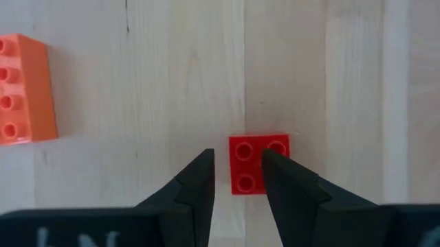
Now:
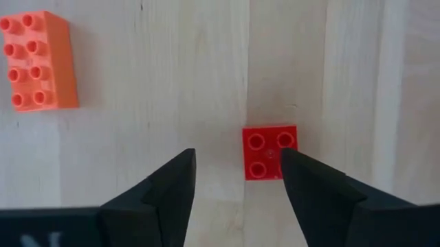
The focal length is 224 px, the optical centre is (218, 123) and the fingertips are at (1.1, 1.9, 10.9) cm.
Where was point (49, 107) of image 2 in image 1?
[22, 140]
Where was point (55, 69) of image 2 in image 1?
[29, 98]
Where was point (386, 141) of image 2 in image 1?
[396, 155]
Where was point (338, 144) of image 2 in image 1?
[343, 157]
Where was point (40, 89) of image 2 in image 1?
[11, 121]
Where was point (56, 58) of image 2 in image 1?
[30, 86]
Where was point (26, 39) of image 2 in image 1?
out of view
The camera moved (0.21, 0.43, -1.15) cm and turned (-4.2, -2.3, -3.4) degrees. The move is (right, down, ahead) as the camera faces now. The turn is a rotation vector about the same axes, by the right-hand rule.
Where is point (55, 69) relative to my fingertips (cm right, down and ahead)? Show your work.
Match in image 1: (29, 98)
Lens distortion: small
Without the rotation = (29, 98) rotated by (4.2, 2.3, 3.4) degrees = (44, 72)
Disparity in x = 44 - 55 = -11 px
Pixels from centre = 44 - 218 = -174 px
Depth = (focal length * move right - pixels from centre * move ahead) / disparity = (224 * 0.21 - (-174) * (-1.15)) / (-11) = (47.04 - 200.1) / (-11) = -153.06 / (-11) = 13.9 cm
Right of the camera: about -10.3 cm
Down from the camera: about -3.4 cm
From the fingertips = (right, down, depth) - fingertips = (-10.3, -3.4, 13.9) - (1.1, 1.9, 10.9) = (-11.4, -5.3, 3.0) cm
Between the fingers? no
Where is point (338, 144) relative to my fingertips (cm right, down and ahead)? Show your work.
Match in image 1: (343, 157)
Lens distortion: small
Without the rotation = (343, 157) rotated by (4.2, 2.3, 3.4) degrees = (352, 149)
Disparity in x = 352 - 338 = 14 px
Pixels from centre = 352 - 218 = 134 px
Depth = (focal length * move right - pixels from centre * move ahead) / disparity = (224 * 0.21 - 134 * (-1.15)) / 14 = (47.04 - (-154.1)) / 14 = 201.14 / 14 = 14.4 cm
Right of the camera = (x - centre x) * depth / focal length = (338 - 218) * 14.4 / 224 = 7.7 cm
Down from the camera = (y - centre y) * depth / focal length = (144 - 123) * 14.4 / 224 = 1.4 cm
From the fingertips = (right, down, depth) - fingertips = (7.7, 1.4, 14.4) - (1.1, 1.9, 10.9) = (6.6, -0.5, 3.5) cm
Between the fingers? no
